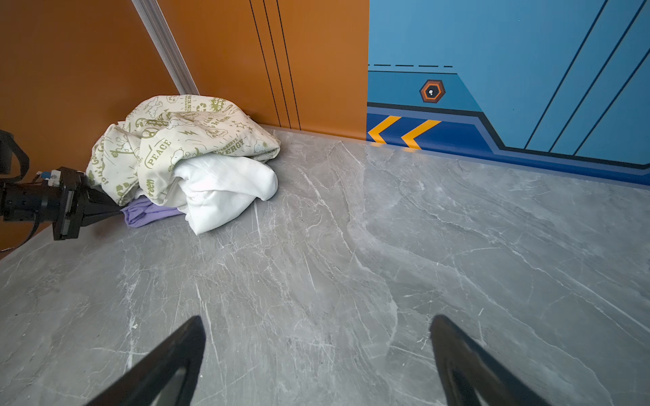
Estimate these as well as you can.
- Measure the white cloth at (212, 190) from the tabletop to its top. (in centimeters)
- 10.2cm
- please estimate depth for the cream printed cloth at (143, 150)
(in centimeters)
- 38.7cm
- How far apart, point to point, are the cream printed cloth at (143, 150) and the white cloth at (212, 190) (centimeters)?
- 12.9cm
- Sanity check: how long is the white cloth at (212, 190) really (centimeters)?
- 17.4cm
